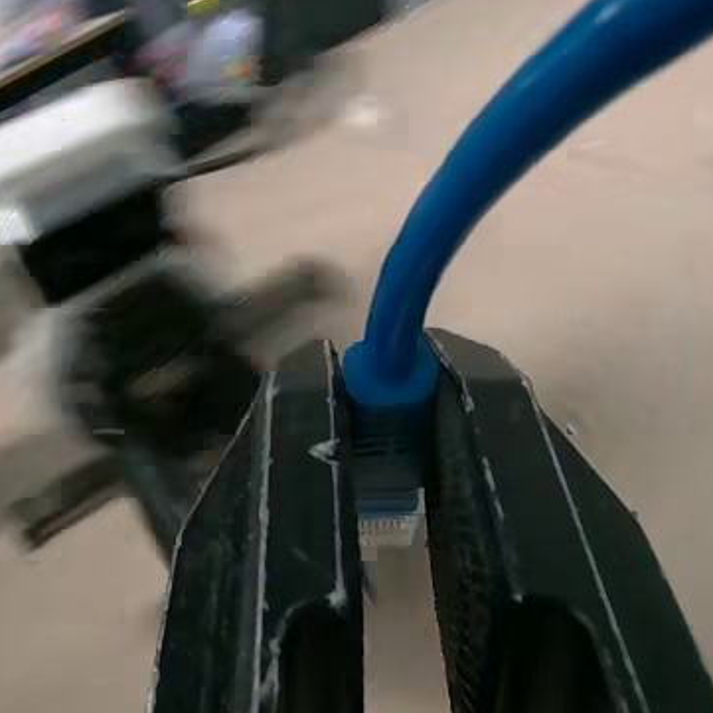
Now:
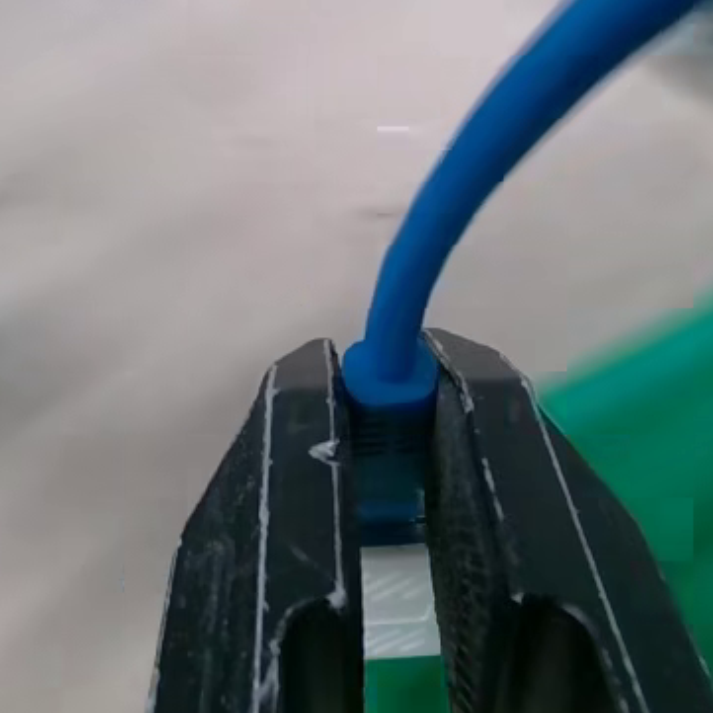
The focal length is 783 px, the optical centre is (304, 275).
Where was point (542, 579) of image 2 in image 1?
on the gripper
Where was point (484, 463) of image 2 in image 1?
on the gripper
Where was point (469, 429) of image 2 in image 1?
on the gripper
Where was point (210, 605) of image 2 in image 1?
on the gripper
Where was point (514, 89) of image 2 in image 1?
on the gripper
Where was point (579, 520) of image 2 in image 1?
on the gripper
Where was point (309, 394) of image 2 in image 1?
on the gripper
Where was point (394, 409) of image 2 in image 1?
on the gripper
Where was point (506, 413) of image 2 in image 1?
on the gripper
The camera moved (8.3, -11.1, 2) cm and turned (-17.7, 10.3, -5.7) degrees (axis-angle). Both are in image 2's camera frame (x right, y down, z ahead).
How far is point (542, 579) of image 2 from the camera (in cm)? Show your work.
In image 1: it moves with the camera, so can't triangulate
Depth ~ 6.0 cm
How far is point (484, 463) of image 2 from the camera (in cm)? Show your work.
In image 1: it moves with the camera, so can't triangulate
Depth ~ 6.9 cm
